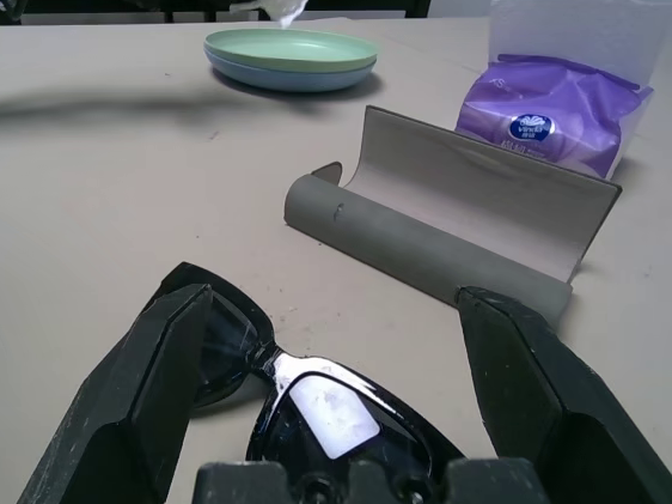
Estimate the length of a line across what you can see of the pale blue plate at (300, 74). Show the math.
Actual size: about 14.9 cm
Endpoints: (215, 68), (362, 79)
Size in the image = sqrt((362 - 215)^2 + (79 - 68)^2) = 147 px
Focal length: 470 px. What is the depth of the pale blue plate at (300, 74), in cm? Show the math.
Distance = focal length * actual size / size in the image = 470 * 14.9 / 147 = 47.6 cm
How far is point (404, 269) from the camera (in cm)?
24.3
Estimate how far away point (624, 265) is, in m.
0.278
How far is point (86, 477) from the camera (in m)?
0.071
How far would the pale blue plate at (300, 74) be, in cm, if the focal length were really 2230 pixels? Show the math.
Distance = focal length * actual size / size in the image = 2230 * 14.9 / 147 = 226.0 cm
